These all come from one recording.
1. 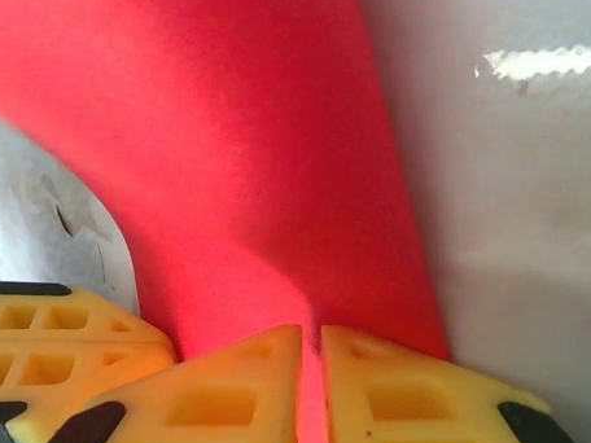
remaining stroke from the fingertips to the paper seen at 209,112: 1.0 cm
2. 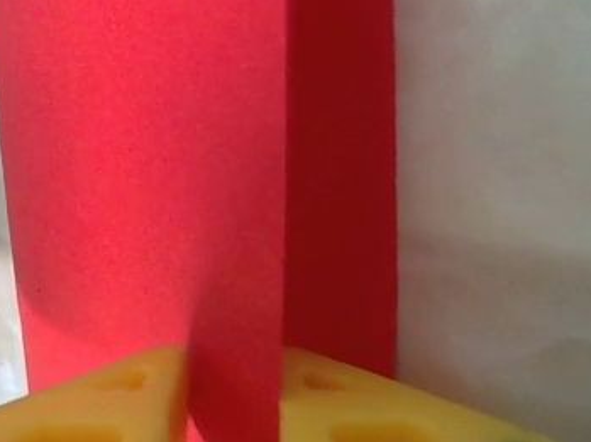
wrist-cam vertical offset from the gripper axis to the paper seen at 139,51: Up 4.0 cm
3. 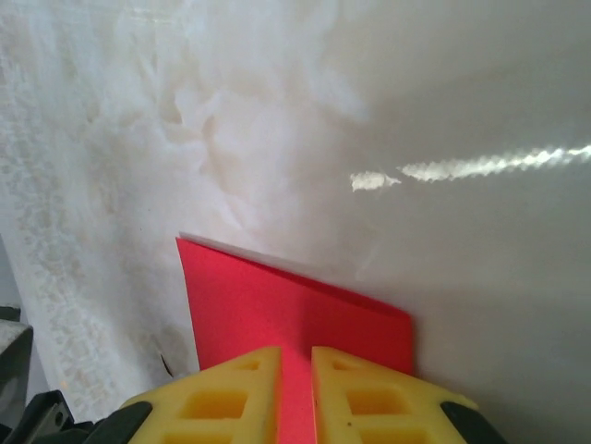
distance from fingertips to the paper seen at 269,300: 1.8 cm
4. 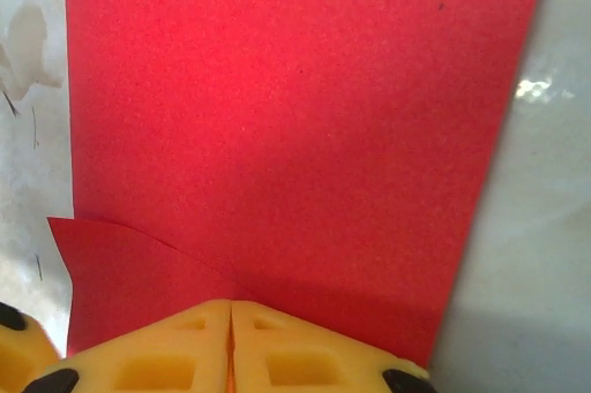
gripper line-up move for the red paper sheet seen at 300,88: Right 1.1 cm, up 4.9 cm
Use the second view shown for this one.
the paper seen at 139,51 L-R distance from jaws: Left 1.3 cm
